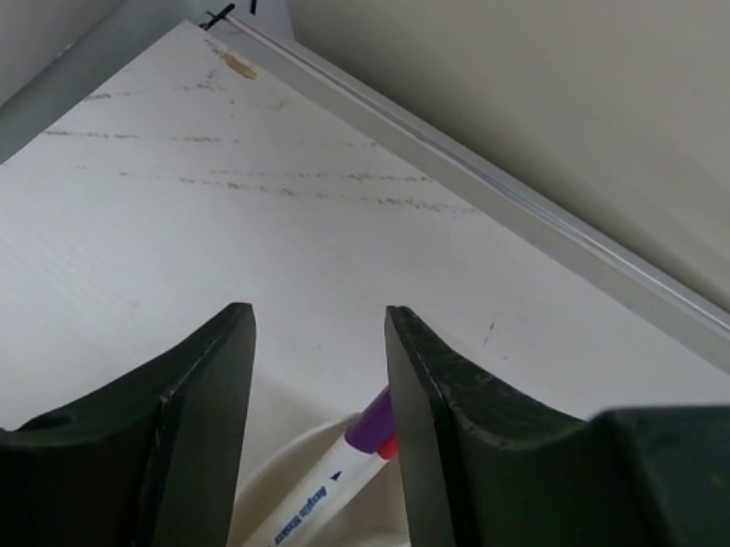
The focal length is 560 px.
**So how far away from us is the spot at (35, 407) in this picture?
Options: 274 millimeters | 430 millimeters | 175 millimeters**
274 millimeters

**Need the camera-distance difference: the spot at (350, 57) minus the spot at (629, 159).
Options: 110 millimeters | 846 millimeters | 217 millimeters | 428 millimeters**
110 millimeters

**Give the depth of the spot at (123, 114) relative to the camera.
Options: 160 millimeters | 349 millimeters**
349 millimeters

